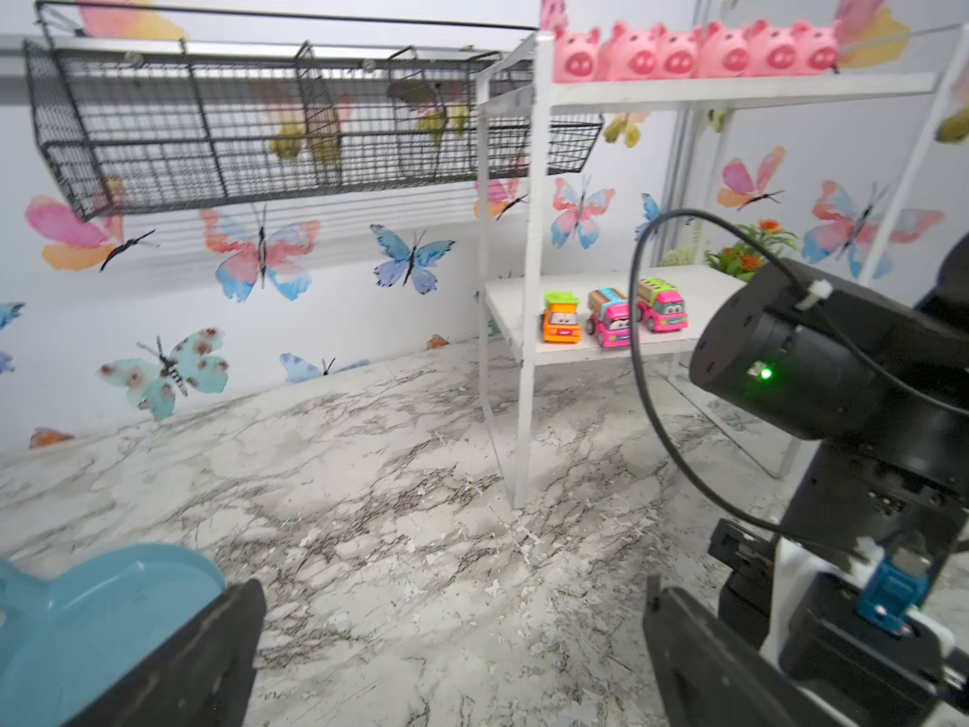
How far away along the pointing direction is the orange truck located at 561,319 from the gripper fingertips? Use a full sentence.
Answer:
The along-axis distance from the fingertips to the orange truck located at 561,319 works out to 10 in.
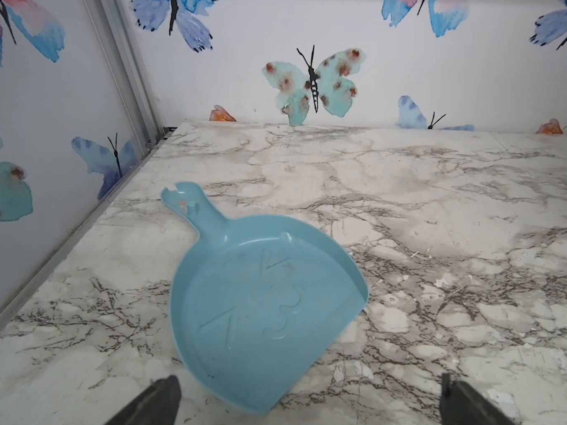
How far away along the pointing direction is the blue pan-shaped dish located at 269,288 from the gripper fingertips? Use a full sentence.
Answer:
The along-axis distance from the fingertips to the blue pan-shaped dish located at 269,288 works out to 5 in.
